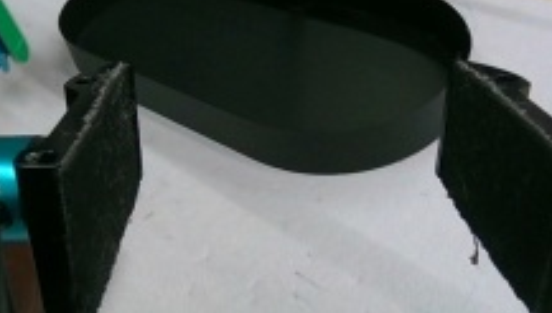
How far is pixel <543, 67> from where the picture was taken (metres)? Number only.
0.323
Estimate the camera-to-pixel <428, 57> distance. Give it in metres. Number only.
0.343
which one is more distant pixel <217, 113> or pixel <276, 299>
pixel <217, 113>
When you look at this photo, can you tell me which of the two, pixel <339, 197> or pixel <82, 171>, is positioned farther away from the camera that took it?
pixel <339, 197>
